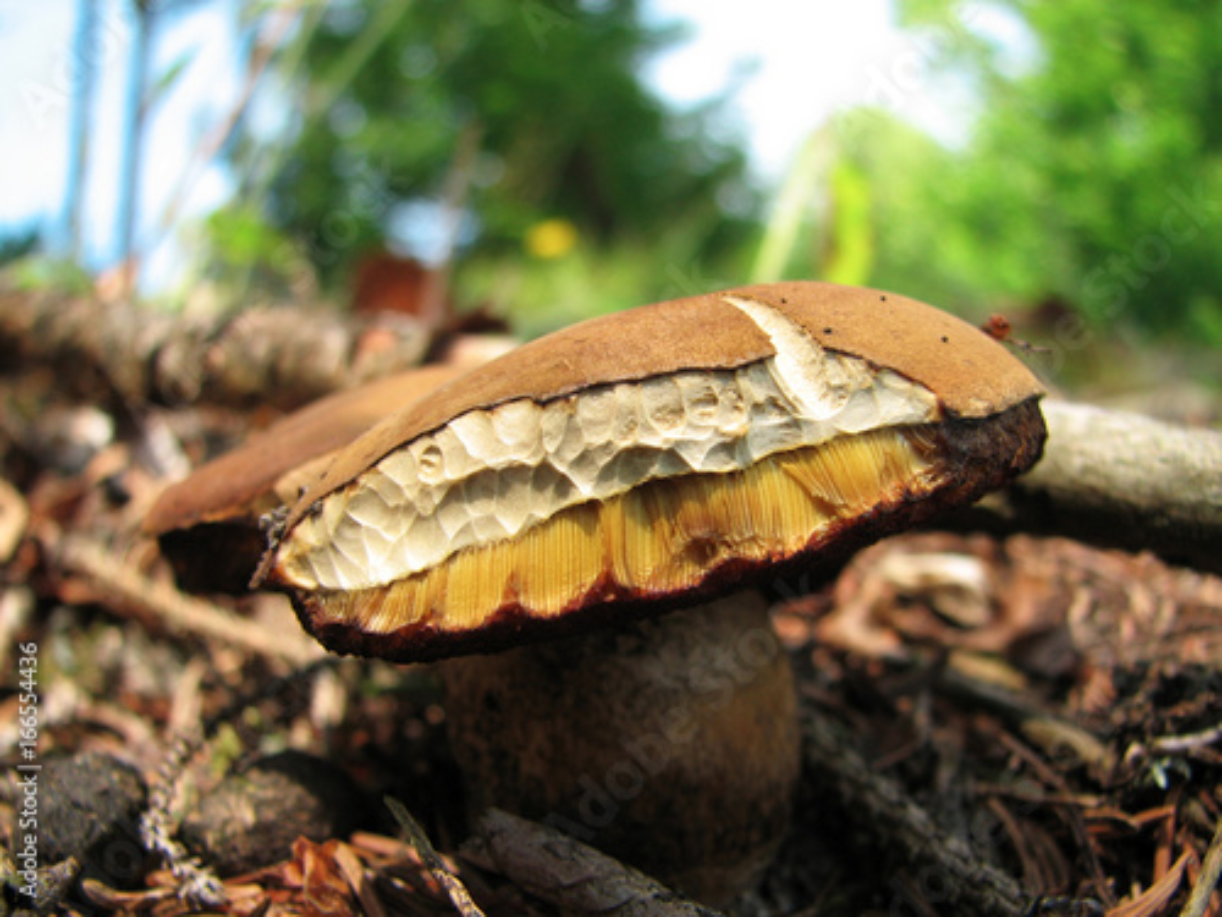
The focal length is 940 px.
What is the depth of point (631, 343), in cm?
11.6
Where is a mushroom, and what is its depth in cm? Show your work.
Pixel: (641, 539)
Endpoints: (333, 649), (993, 341)
Apparent span = √((993 - 333)² + (649 - 341)²) = 728 px
Actual span ≈ 9.0 cm
Depth = focal length × actual span / apparent span = 940 × 9.0 / 728 = 11.6 cm
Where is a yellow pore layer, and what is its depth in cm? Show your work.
Pixel: (653, 536)
Endpoints: (331, 619), (932, 458)
Apparent span = √((932 - 331)² + (619 - 458)²) = 622 px
Actual span ≈ 7.5 cm
Depth = focal length × actual span / apparent span = 940 × 7.5 / 622 = 11.3 cm
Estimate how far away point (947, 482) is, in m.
0.12
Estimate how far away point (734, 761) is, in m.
0.15
